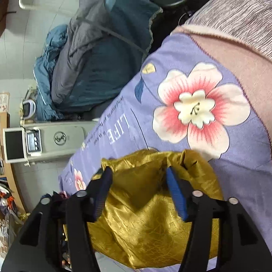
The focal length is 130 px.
Operator: Estimate depth: the dark teal quilt at (97, 69). (Unit: centimetres) Number only.
Robot: 63.8
Operator: how far away is the lilac flowered bedsheet at (233, 167) from the dark teal quilt at (97, 69)
(Unit: centimetres) Number only.
Robot: 74.4
Operator: I need to know: is the lilac flowered bedsheet at (233, 167) over 6cm from the camera?
Robot: yes
Operator: Can you tell how far the surface at (171, 111) is from the camera? (Unit: centimetres) Number only.
Robot: 19.1
